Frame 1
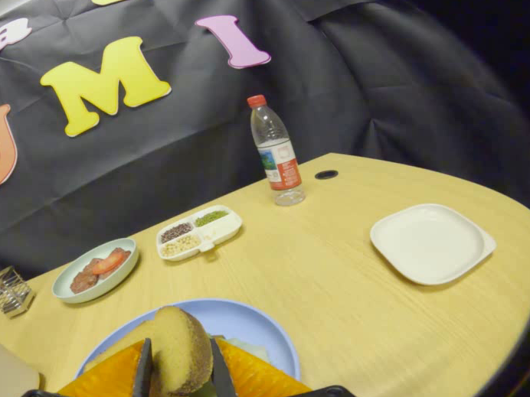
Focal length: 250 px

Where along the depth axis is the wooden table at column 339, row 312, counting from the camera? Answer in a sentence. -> That's 0.197 m.
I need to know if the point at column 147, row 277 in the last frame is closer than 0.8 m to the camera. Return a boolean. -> True
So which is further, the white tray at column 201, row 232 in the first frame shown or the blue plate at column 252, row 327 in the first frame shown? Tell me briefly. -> the white tray
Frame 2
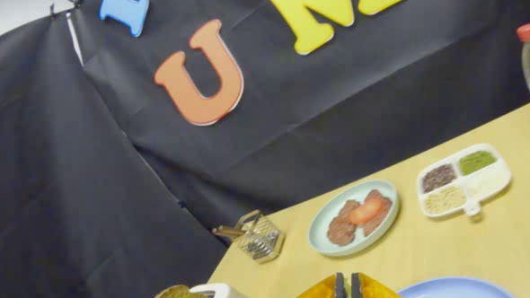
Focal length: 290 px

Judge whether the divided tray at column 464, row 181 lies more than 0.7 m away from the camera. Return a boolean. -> False
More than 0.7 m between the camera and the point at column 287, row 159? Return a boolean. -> True
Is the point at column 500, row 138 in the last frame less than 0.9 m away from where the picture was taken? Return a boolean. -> True
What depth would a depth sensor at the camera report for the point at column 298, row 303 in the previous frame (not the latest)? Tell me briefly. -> 0.223 m or so.
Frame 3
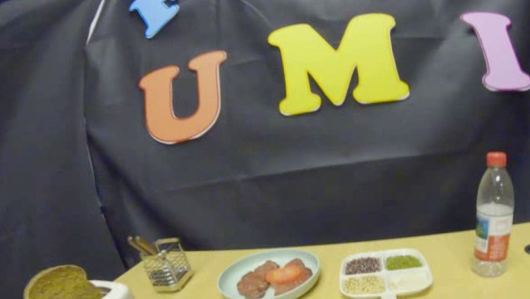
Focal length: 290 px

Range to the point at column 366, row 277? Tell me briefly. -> Roughly 0.429 m.
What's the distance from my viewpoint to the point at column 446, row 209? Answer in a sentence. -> It's 0.677 m away.
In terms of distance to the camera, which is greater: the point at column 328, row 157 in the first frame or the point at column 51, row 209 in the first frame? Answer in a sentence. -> The point at column 328, row 157 in the first frame lies farther out.
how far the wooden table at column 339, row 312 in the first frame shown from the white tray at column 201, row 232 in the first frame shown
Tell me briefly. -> Close to 0.316 m.
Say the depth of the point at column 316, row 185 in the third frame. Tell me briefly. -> Depth: 0.777 m.
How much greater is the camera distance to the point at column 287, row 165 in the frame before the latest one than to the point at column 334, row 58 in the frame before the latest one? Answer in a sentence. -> Depth difference is 0.175 m.
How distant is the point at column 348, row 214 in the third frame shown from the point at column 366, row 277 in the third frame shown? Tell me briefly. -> Straight line: 0.332 m.
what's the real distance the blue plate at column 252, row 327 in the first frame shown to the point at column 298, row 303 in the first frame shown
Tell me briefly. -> Just about 0.059 m.
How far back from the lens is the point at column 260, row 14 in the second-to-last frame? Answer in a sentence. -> It's about 0.733 m away.
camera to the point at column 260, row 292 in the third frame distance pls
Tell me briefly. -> About 0.446 m.
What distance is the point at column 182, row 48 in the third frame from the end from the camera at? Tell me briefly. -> 0.652 m from the camera.
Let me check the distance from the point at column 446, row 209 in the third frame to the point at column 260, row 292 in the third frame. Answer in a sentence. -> The distance is about 0.575 m.
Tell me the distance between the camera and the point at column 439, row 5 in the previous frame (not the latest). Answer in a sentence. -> I'd estimate 0.532 m.
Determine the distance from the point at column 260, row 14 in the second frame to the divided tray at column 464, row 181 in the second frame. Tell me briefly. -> About 0.698 m, straight-line.
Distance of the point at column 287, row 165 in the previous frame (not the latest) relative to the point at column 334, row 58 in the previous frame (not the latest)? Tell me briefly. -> Around 0.387 m, point to point.
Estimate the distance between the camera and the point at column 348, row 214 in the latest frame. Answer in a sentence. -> It's about 0.752 m away.
